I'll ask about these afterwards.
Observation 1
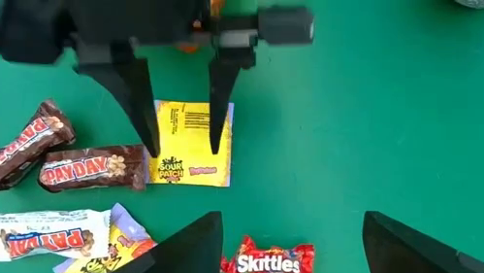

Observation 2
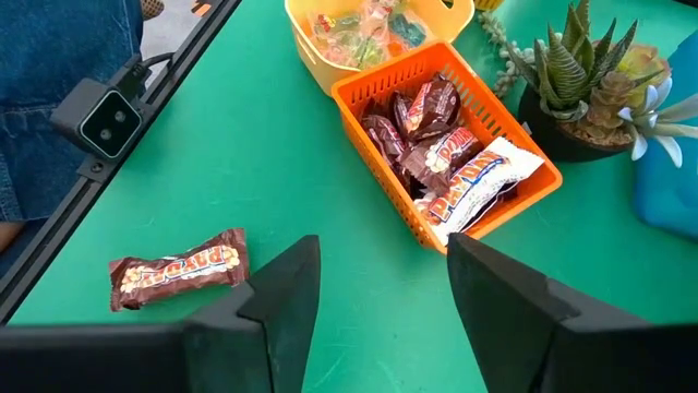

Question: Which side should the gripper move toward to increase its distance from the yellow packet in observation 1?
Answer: Right

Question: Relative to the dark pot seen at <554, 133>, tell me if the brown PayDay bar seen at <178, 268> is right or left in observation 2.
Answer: Left

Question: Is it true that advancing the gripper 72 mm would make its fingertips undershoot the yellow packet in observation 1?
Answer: Yes

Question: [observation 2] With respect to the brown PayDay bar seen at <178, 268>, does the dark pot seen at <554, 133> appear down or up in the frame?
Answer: Up

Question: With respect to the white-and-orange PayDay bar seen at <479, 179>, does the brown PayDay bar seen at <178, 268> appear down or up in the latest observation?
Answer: Down

